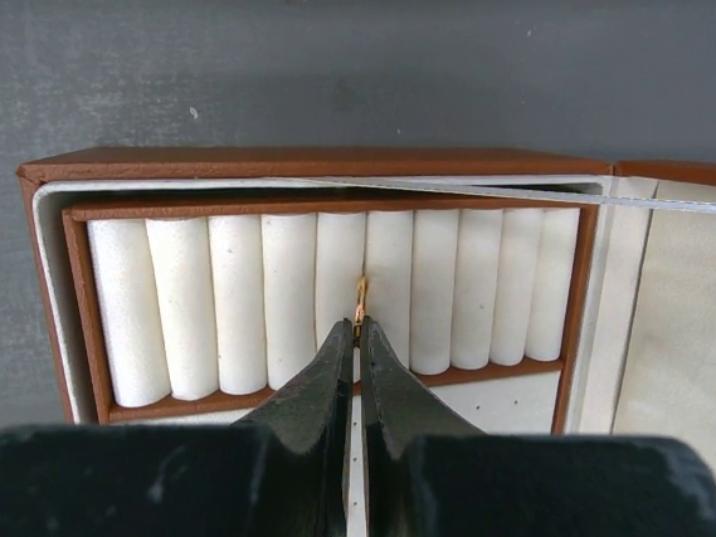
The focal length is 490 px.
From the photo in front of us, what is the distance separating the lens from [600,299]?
0.168 meters

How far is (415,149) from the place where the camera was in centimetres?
19.7

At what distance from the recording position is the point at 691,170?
0.138 metres

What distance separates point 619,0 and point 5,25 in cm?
23.0

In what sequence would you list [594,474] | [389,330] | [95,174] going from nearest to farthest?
[594,474], [95,174], [389,330]

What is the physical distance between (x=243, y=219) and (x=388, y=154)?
60 mm

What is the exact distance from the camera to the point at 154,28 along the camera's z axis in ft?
0.561

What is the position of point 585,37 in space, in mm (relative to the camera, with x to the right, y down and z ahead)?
(96, -97, 202)

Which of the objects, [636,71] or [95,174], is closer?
[95,174]

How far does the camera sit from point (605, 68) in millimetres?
208

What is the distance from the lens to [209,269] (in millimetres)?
140

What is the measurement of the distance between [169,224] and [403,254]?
6.7 centimetres

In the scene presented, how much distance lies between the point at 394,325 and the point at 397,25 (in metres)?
0.115

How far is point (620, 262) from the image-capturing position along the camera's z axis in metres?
0.166

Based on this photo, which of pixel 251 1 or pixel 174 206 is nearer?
pixel 174 206

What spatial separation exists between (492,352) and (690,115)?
15.7cm

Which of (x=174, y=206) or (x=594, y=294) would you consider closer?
(x=174, y=206)

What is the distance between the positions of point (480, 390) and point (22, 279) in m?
0.173

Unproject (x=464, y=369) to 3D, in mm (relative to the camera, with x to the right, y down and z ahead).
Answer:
(36, 34, 167)

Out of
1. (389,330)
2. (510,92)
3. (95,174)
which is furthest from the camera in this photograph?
(510,92)

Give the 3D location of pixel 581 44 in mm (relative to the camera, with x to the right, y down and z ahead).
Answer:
(94, -94, 203)

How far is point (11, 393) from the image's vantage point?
19.8 cm

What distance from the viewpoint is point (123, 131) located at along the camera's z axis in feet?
0.586
